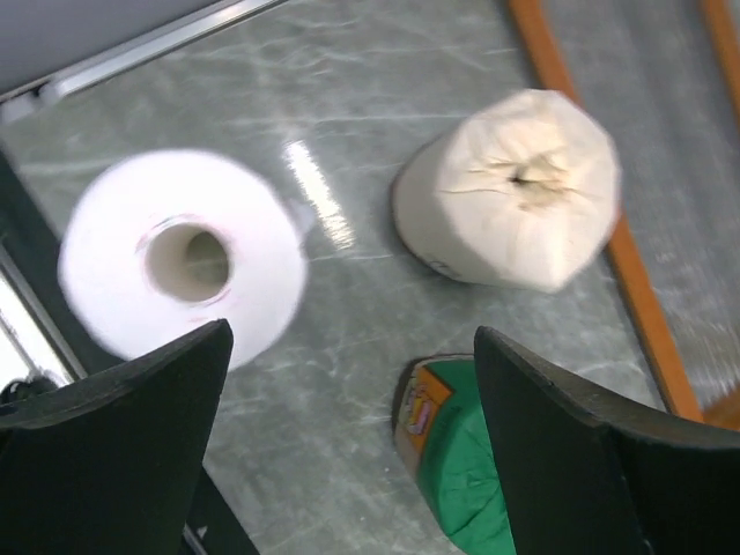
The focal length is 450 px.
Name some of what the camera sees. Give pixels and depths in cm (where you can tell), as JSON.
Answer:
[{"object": "green roll", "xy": [457, 457], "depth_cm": 26.3}, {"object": "white roll", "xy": [180, 259]}, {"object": "cream roll", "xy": [509, 191], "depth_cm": 25.3}]

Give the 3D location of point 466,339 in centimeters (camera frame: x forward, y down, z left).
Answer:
(37.6, 4.9, -8.2)

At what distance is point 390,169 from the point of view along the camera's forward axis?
353mm

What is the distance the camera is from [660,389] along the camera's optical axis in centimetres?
41.3

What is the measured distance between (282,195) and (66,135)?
15.0cm

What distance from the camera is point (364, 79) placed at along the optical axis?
0.344 metres

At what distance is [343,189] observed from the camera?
34.7 centimetres

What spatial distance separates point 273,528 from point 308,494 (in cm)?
3.8

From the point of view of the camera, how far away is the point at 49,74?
0.313 m

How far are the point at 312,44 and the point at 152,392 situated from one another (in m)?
0.310

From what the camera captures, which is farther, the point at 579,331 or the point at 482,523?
the point at 579,331

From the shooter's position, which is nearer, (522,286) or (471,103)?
(522,286)

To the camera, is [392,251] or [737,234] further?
[737,234]

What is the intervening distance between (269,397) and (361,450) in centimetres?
8.6

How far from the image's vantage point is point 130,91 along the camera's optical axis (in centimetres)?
31.1

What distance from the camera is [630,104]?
1.293ft

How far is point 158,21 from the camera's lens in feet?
1.043

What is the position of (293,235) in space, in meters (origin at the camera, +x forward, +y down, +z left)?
(0.226, -0.022, 0.038)
